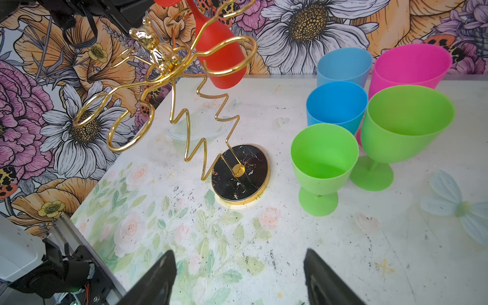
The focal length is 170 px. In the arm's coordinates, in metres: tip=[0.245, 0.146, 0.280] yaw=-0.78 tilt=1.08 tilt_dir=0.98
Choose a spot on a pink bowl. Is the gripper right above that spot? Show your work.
Pink bowl: pixel (417, 64)
Where the gripper would land: (288, 274)
Gap right in the image ≈ 0.257 m
Gap up in the image ≈ 0.257 m
Image right, in the arm's axes = (cos(yaw), sin(yaw)) = (cos(-0.78), sin(-0.78)) = (0.711, -0.703)
Image up, in the arm's axes = (-sin(yaw), cos(yaw)) = (0.703, 0.711)
Move = gap right × image right + gap up × image up = 0.257 × (0.711, -0.703) + 0.257 × (0.703, 0.711) = (0.363, 0.002) m
Goal = tip + move = (0.245, 0.146) + (0.363, 0.002) = (0.608, 0.148) m
Length of the move = √(0.363² + 0.002²) = 0.363 m
Lined up (within 0.02 m)? 0.363 ≥ 0.02, so no
